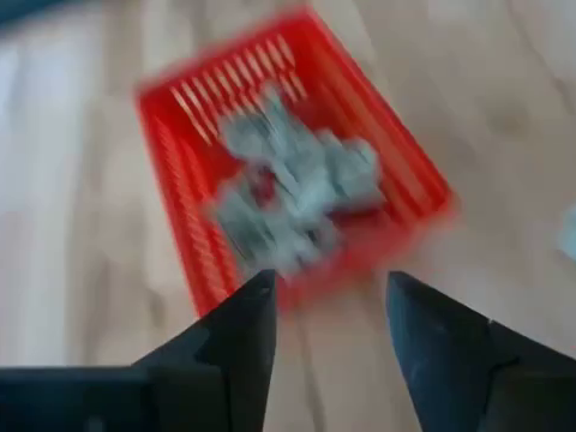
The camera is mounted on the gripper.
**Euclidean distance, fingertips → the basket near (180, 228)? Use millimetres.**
91

